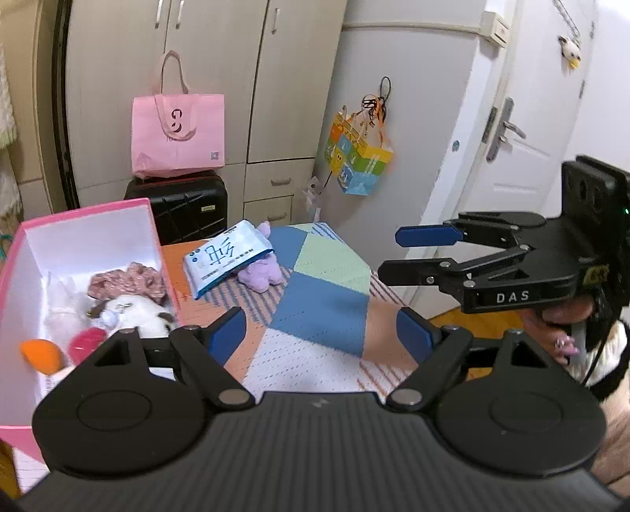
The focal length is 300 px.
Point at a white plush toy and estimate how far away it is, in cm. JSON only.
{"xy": [133, 312], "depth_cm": 24.7}
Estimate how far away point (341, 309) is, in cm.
41.1
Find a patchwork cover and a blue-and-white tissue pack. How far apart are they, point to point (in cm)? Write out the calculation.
Patchwork cover: at (326, 310), depth ≈ 40.1 cm
Blue-and-white tissue pack: at (226, 261), depth ≈ 39.0 cm
Gap in the image plane ≈ 15.3 cm
Depth gap = 40.1 - 39.0 = 1.1 cm
Distance = √(gap in the image plane² + depth gap²) = √(15.3² + 1.1²) = 15.3 cm
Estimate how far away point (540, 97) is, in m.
0.75
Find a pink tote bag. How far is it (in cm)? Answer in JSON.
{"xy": [177, 130], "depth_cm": 81.4}
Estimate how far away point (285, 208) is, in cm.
142.4
